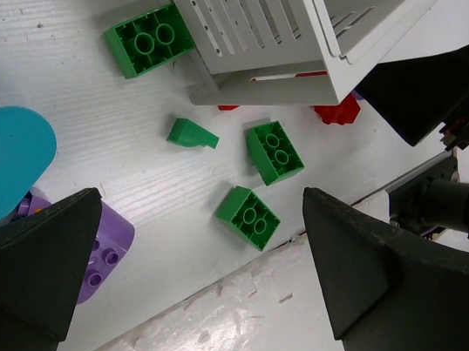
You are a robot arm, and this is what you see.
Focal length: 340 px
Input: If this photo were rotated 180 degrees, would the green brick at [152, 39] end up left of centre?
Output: No.
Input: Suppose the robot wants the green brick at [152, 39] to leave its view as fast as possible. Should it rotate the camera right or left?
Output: Right.
